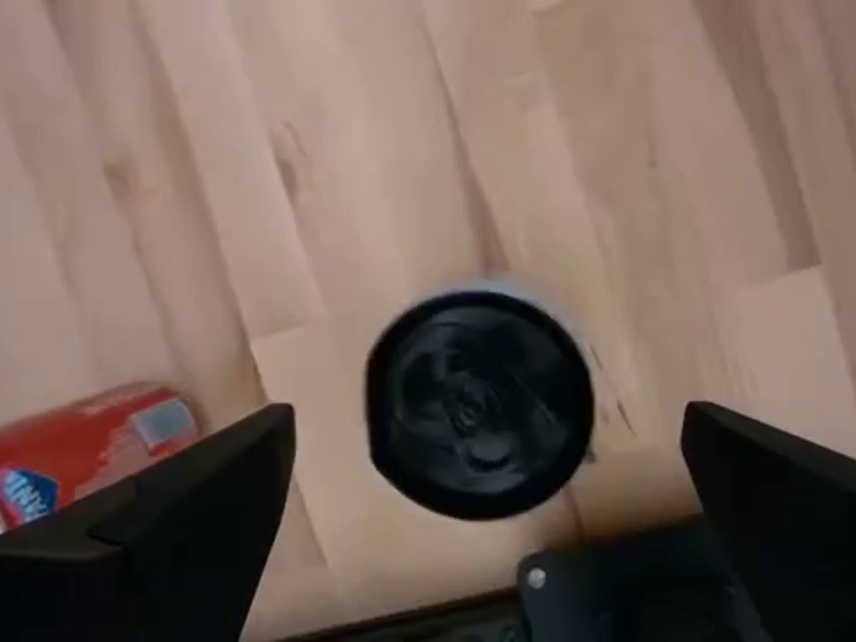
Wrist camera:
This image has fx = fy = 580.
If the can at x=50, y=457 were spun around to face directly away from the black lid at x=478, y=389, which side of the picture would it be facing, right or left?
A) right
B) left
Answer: B
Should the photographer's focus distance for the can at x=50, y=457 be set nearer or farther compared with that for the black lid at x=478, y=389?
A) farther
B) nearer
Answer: A
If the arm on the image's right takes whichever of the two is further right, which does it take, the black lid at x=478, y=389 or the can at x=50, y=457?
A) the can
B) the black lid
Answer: B
